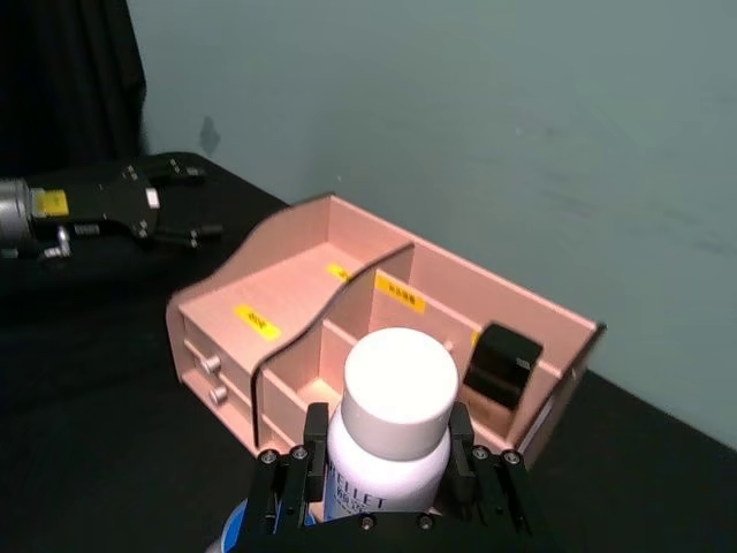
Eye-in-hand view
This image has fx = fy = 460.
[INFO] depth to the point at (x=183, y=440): 360 millimetres.
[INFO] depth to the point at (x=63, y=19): 804 millimetres.
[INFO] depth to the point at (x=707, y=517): 350 millimetres.
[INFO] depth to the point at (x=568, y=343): 332 millimetres.
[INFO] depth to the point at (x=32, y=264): 528 millimetres.
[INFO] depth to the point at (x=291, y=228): 430 millimetres.
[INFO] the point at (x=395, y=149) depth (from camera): 563 millimetres.
